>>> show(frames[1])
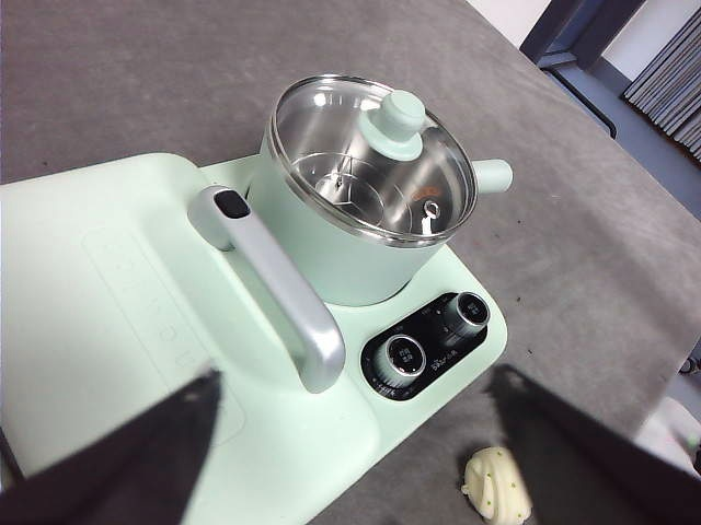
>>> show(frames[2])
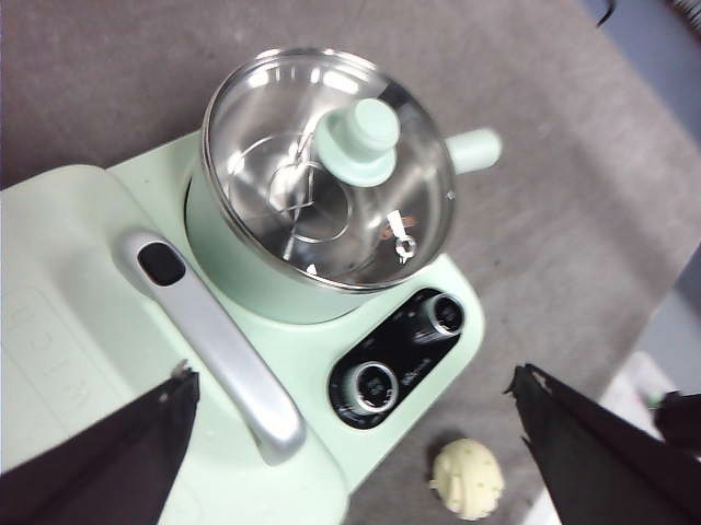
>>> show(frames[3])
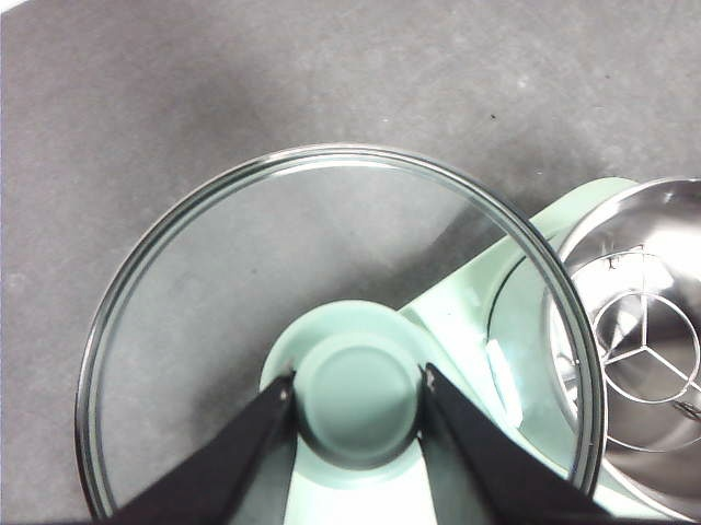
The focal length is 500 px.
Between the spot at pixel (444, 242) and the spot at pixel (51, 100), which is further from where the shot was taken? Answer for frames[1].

spot at pixel (51, 100)

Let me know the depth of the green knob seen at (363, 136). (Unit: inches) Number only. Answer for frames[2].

9.9

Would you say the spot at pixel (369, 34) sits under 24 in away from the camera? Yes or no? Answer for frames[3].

Yes.

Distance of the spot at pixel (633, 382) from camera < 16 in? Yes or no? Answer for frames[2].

No.

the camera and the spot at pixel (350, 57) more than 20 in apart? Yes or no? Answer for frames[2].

No.

